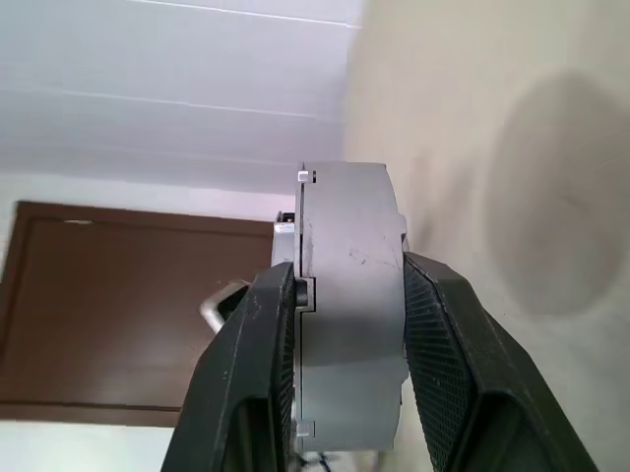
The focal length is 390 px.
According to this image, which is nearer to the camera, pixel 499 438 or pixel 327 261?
pixel 499 438

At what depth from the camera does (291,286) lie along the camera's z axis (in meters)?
0.085

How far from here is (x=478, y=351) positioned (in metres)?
0.063

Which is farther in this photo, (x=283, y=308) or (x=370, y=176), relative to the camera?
(x=370, y=176)

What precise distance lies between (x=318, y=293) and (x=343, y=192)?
0.030 metres

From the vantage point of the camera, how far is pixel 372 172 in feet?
0.362

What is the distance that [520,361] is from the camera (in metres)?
0.063

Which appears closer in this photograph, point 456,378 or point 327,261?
point 456,378

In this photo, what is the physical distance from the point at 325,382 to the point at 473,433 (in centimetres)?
3.9

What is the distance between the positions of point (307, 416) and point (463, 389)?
48 millimetres

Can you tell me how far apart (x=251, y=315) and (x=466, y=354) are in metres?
0.038

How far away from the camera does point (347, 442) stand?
101 millimetres

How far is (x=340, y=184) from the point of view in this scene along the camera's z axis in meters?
0.107

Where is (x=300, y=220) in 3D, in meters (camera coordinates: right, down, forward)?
(-0.002, -0.004, 0.099)

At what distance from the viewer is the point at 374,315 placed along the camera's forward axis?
3.53 inches

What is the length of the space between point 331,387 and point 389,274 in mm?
31

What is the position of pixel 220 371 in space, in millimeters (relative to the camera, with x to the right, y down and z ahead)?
(-15, 22, 63)

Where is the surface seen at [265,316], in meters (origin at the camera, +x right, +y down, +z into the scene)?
(-0.008, 0.015, 0.072)

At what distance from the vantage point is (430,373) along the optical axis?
0.075m

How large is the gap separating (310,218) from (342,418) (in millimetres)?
51

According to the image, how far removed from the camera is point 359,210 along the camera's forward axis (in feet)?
0.331
